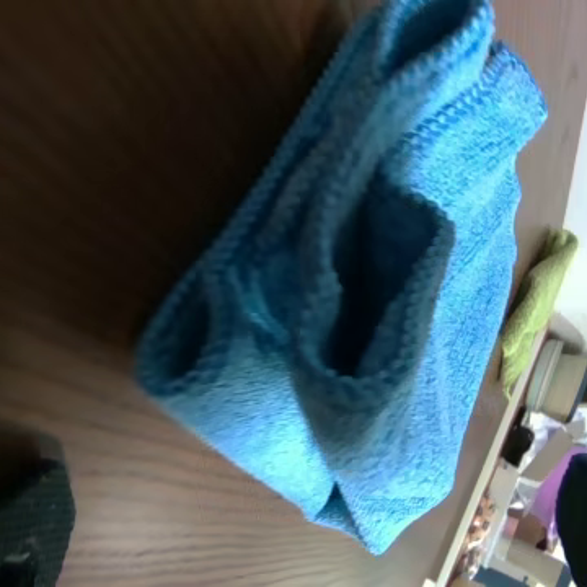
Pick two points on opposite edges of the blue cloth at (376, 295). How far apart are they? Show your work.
Actual span ~ 12.2 cm
Endpoints: (253, 474), (528, 75)
Apparent span = sqrt((528 - 253)**2 + (474 - 75)**2) = 485 px
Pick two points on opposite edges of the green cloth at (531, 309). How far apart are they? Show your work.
Actual span ~ 20.6 cm
Endpoints: (503, 379), (564, 230)
Apparent span = sqrt((564 - 503)**2 + (379 - 230)**2) = 161 px
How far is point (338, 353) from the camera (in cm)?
9.3
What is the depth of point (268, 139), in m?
0.118
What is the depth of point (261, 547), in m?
0.196
